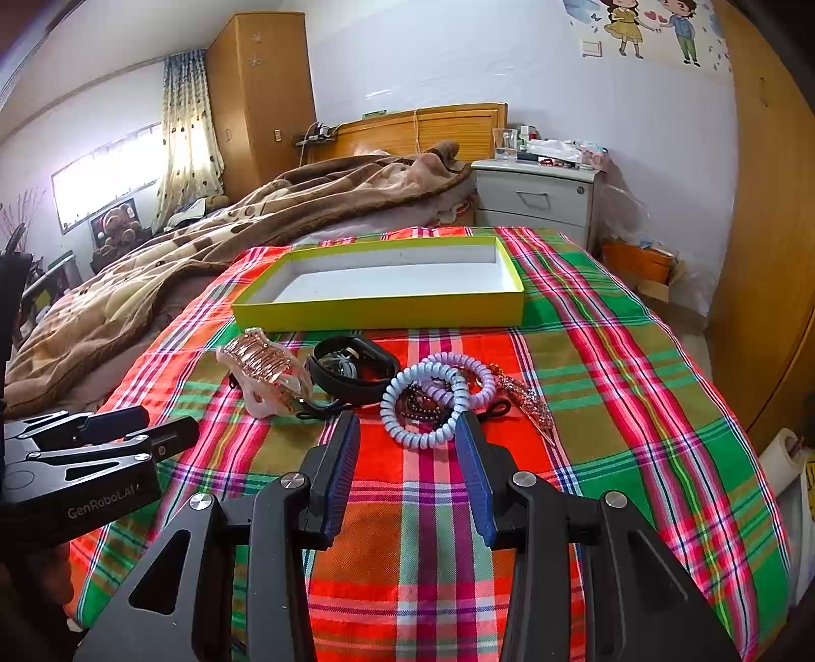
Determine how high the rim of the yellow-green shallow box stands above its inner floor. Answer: roughly 2.9 centimetres
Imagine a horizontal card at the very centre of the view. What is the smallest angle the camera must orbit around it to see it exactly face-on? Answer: roughly 56 deg
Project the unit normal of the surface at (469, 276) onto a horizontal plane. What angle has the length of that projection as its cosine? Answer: roughly 89 deg
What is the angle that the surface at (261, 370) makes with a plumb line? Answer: roughly 79 deg
